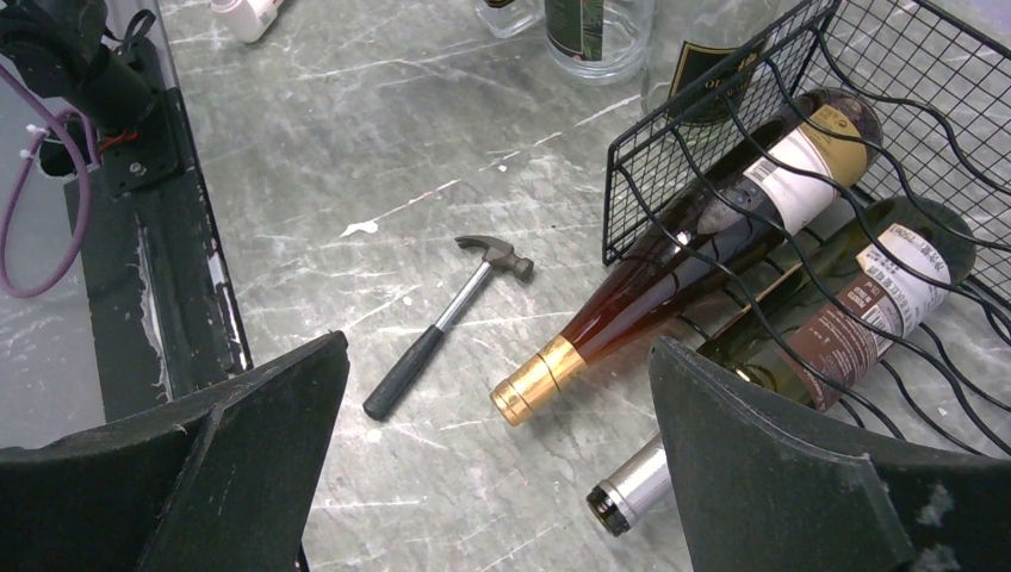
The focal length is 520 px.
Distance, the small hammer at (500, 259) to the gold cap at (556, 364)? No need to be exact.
110 mm.
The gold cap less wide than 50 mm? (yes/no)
Yes.
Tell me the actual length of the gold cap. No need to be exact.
62 mm.
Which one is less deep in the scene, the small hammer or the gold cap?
The gold cap.
